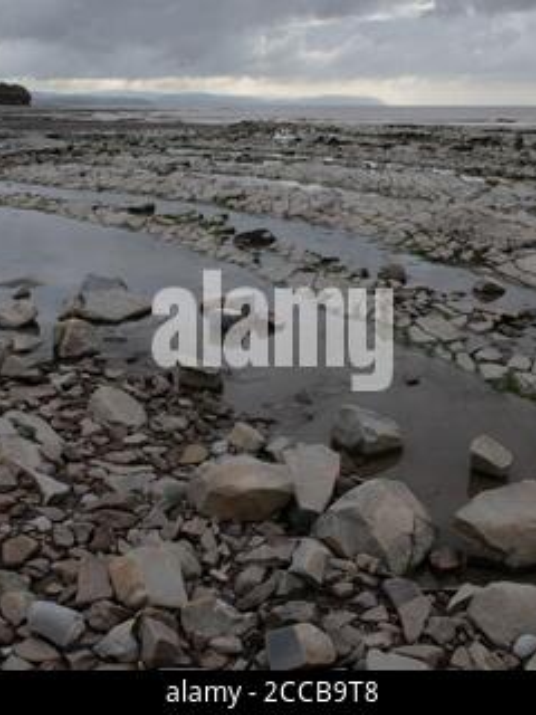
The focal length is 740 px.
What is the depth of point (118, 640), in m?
4.652
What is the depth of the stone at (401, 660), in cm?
457.4
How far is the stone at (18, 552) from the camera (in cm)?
560.5
